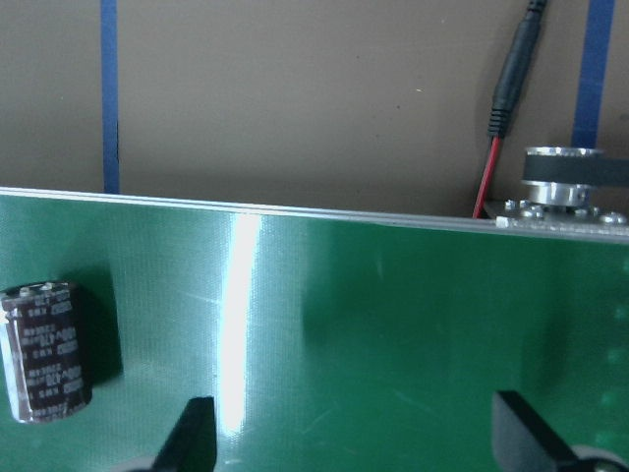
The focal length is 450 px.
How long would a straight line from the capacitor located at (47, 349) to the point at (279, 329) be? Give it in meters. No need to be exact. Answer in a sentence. A straight line from the capacitor located at (47, 349) to the point at (279, 329) would be 0.09 m long.
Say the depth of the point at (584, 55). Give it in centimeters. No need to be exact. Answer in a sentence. From where the picture was taken, the point at (584, 55) is about 20 cm away.
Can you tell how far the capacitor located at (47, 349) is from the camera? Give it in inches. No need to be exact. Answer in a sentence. The estimated depth of the capacitor located at (47, 349) from the camera is 7 in.
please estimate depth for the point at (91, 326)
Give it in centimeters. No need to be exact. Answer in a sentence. The point at (91, 326) has a depth from the camera of 20 cm.
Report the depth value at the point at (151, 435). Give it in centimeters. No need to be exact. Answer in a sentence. The distance from the camera to the point at (151, 435) is 20 cm.
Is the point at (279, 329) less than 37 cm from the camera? yes
